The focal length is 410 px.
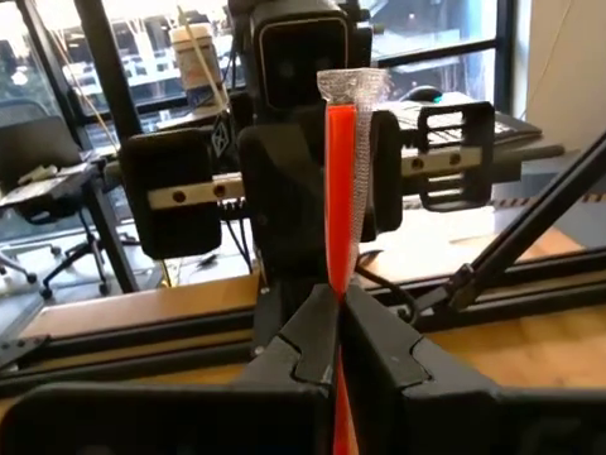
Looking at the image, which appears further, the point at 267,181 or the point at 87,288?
the point at 87,288

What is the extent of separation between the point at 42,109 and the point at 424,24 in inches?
97.93

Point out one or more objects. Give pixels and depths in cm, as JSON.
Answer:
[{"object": "red handle", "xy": [342, 240], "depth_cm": 9.7}]

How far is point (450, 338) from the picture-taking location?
39.5 centimetres

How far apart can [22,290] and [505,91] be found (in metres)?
3.411

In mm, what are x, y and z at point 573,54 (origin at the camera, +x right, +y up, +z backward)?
(1706, 1086, -2562)

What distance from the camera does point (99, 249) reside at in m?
2.527

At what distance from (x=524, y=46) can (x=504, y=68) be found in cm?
24.0

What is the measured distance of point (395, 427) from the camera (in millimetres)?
64

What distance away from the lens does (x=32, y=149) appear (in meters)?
1.718

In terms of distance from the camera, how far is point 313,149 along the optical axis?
193 mm

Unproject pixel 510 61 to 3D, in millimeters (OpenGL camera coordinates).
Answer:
(1412, 1129, -2770)

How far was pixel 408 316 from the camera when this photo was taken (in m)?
0.402

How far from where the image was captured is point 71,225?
2.861 metres

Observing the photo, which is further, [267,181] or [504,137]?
[504,137]

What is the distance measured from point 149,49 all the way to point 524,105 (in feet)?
8.349

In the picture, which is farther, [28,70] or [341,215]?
[28,70]

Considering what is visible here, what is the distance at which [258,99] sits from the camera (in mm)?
198
